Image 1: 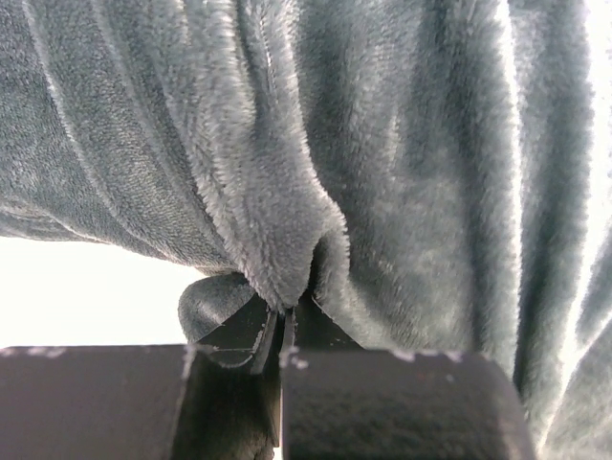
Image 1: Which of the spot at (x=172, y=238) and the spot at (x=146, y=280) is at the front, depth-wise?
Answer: Looks like the spot at (x=172, y=238).
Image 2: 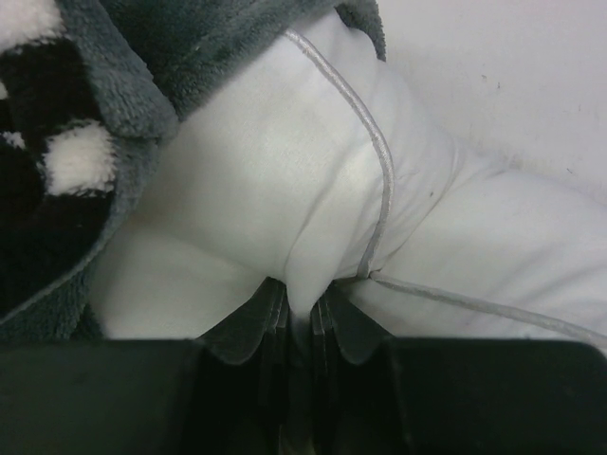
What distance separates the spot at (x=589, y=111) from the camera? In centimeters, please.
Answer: Around 34.9 cm.
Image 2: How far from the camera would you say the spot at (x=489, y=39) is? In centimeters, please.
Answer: About 35.4 cm from the camera.
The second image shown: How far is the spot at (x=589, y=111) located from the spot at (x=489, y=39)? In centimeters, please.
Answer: Estimated: 11.6 cm.
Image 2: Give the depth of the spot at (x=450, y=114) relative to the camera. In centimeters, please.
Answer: Estimated at 34.9 cm.
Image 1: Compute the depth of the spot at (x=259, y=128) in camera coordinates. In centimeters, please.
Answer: Close to 9.1 cm.
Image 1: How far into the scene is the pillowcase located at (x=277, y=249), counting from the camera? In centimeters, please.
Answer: The depth is 9.9 cm.
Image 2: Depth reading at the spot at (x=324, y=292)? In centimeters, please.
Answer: It's roughly 11.1 cm from the lens.
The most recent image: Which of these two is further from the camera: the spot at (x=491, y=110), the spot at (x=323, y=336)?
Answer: The spot at (x=491, y=110) is further away.
